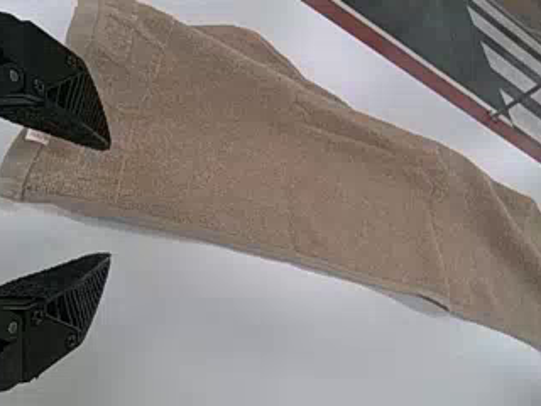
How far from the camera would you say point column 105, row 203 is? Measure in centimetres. 24.0 cm, roughly.
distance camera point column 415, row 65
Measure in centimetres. Estimated at 294.0 cm.
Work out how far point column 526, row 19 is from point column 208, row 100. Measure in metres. Approximately 7.851 m.
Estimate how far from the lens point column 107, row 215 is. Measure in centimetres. Point column 107, row 215 sits about 24.0 cm away.
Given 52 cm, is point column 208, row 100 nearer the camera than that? Yes.
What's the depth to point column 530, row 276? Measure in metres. Somewhere near 0.481 m.
